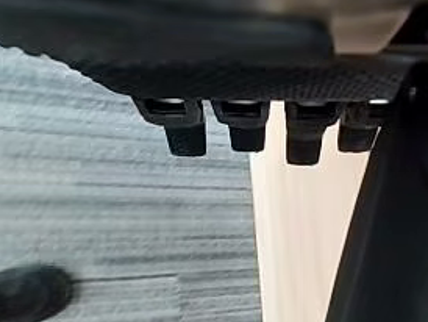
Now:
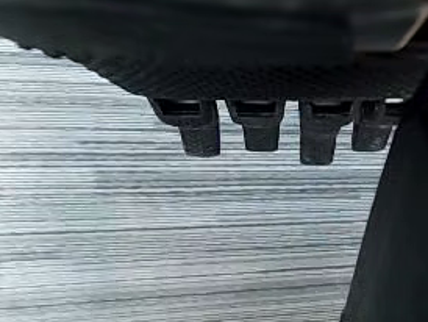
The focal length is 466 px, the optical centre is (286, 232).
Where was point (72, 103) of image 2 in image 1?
out of view
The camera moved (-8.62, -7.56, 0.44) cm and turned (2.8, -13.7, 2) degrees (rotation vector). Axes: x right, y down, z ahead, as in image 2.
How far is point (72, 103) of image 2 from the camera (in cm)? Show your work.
Same point in image 1: out of view, so can't triangulate
Estimated depth ≈ 59.6 cm
